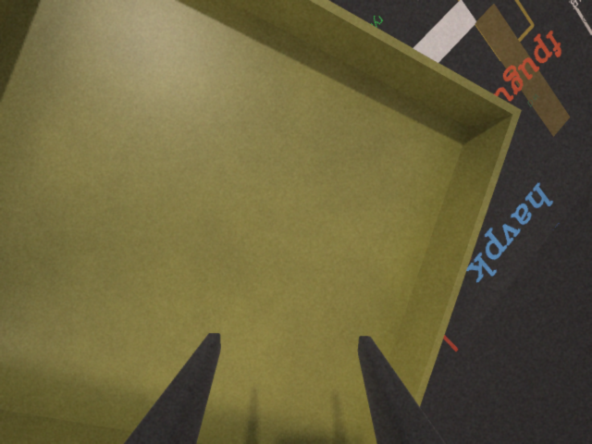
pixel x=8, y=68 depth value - 17.4cm.
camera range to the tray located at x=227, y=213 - 20.6cm.
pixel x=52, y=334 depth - 18.6cm.
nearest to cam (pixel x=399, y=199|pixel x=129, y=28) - Pixel x=129, y=28.
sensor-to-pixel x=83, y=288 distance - 18.9cm.
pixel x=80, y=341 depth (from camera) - 19.0cm.
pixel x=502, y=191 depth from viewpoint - 26.0cm.
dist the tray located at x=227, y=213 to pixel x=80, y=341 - 11.3cm.
